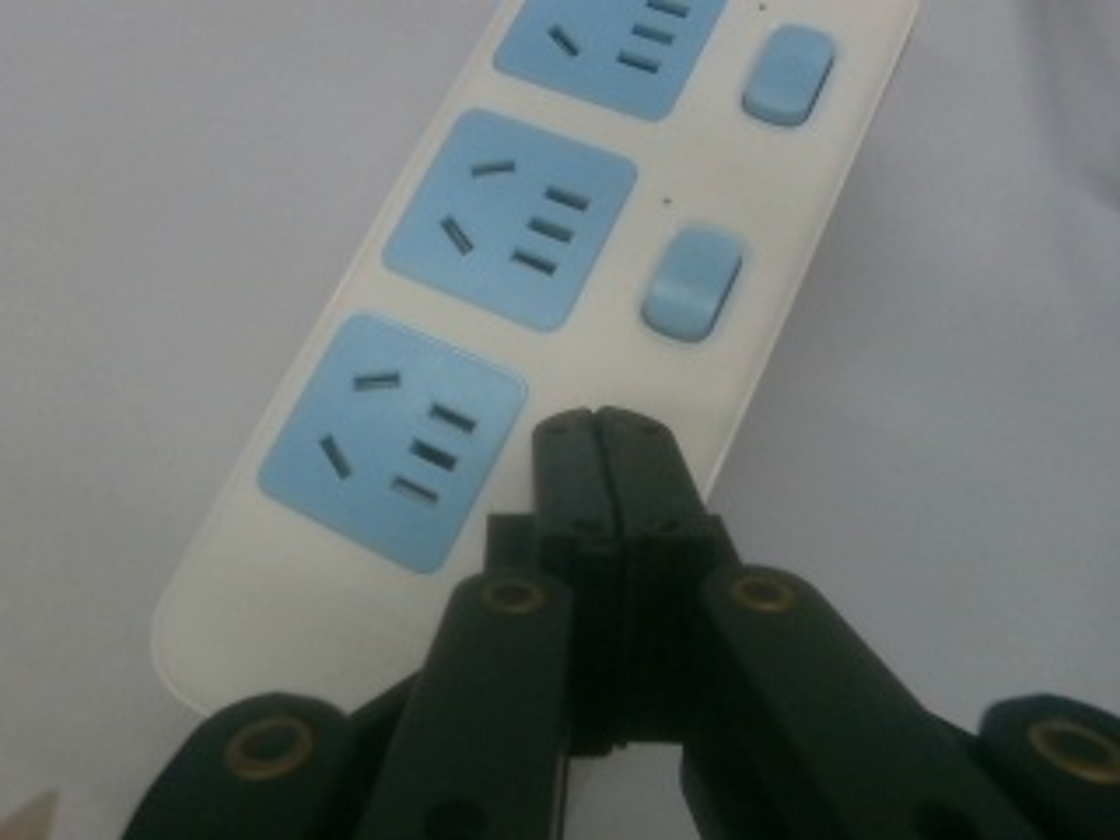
**Question:** What translation vector, in inches, points from the camera to the strip? Axes: x right, y down, z forward.
**Answer:** (-1.3, 1.0, 4.6)

**Question:** What is the camera-relative position of the blue rocker switch, in inches, with the axes x right, y down, z forward?
**Answer:** (1.1, -0.9, 4.8)

